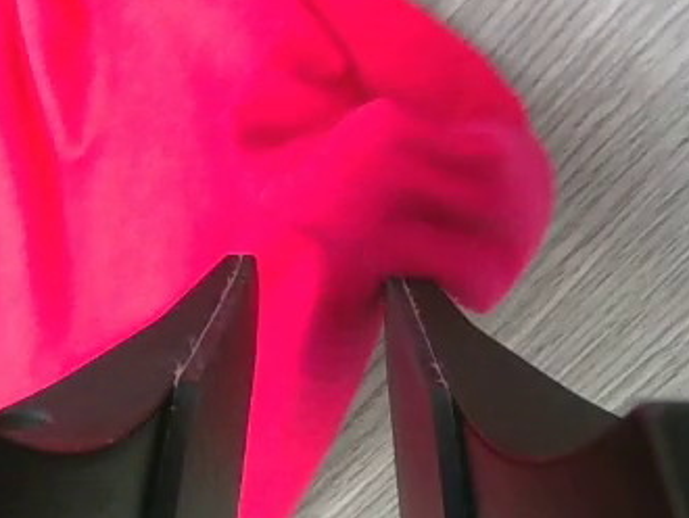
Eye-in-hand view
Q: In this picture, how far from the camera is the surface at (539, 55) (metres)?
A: 0.181 m.
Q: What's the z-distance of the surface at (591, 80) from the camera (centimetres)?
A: 17.7 cm.
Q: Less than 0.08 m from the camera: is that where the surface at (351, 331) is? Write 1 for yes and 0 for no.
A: 0
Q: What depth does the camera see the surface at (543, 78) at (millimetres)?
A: 182 mm.
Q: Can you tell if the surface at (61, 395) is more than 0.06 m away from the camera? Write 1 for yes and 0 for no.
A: 1
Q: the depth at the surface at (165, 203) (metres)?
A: 0.207 m.
